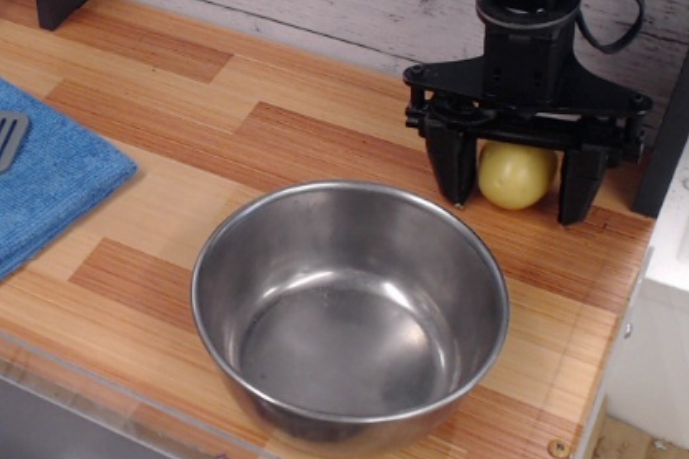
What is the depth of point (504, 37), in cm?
40.4
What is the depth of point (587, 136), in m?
0.424
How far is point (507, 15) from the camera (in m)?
0.393
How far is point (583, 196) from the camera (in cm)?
44.0
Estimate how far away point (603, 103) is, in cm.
41.6
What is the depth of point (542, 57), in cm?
40.3
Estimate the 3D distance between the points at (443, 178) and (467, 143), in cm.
2.0
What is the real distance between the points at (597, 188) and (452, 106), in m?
0.071
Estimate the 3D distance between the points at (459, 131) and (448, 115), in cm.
0.9
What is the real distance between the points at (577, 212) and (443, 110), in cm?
7.5
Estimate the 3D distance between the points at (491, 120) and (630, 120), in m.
0.058
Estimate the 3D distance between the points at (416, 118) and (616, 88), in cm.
8.7
